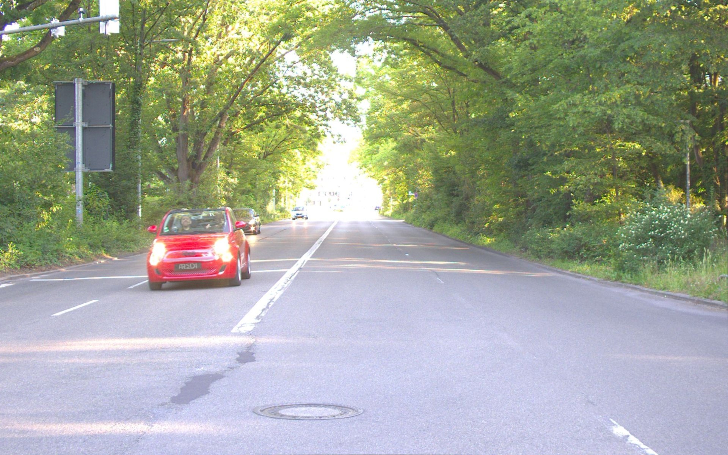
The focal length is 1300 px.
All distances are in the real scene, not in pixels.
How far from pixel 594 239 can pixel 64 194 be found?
15387mm

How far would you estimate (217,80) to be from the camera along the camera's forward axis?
72468 millimetres

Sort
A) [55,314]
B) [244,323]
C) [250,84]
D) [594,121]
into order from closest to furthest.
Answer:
1. [244,323]
2. [55,314]
3. [594,121]
4. [250,84]

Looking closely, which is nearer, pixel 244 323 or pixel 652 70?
pixel 244 323

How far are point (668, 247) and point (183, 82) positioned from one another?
38729 millimetres

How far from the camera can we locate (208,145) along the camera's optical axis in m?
70.0

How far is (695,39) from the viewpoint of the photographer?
31204 mm

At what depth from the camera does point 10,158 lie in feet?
116

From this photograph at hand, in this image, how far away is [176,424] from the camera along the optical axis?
878cm

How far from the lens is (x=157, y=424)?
8.77m

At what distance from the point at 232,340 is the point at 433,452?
6700 mm

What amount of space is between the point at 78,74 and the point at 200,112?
897 inches

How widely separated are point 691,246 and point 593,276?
385cm

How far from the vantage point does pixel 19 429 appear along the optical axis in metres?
8.83

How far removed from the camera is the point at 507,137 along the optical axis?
4809 centimetres

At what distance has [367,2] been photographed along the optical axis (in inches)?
1828

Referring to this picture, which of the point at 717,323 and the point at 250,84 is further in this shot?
the point at 250,84

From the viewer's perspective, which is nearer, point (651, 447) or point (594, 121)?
point (651, 447)

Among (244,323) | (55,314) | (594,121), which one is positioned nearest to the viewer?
(244,323)

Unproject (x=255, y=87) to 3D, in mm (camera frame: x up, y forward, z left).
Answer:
(7355, 70978, 5785)

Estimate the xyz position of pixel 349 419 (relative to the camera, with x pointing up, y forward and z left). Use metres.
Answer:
(-1.36, 9.05, 0.08)

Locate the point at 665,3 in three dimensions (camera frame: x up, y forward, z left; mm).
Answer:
(5598, 33350, -7806)

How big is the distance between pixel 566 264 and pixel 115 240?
15595mm
